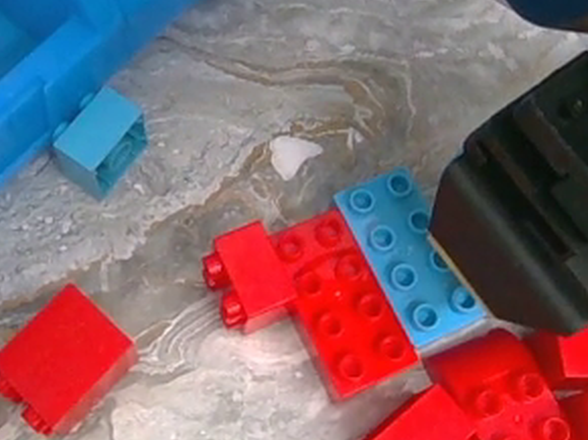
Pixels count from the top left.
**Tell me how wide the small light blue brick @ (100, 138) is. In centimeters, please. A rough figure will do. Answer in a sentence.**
The small light blue brick @ (100, 138) is roughly 4 cm across.

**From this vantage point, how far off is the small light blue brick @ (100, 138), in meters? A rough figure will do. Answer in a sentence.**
The camera sees the small light blue brick @ (100, 138) at a depth of 0.30 m.

